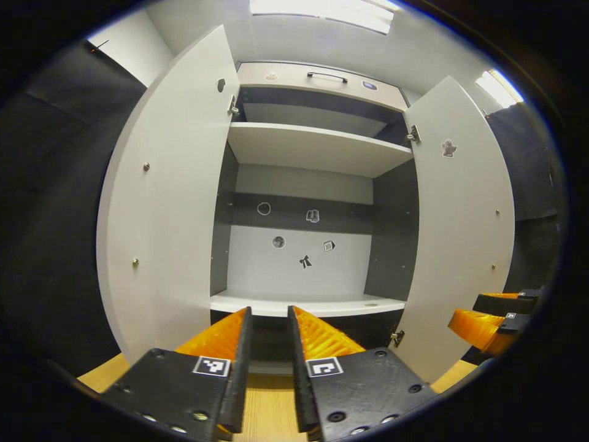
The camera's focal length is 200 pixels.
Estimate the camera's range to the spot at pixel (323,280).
593 mm

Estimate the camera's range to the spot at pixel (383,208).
562 mm

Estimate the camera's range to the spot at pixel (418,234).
379 mm

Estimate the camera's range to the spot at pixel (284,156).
510 mm

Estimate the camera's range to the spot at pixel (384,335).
392 mm

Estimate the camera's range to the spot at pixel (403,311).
358 mm

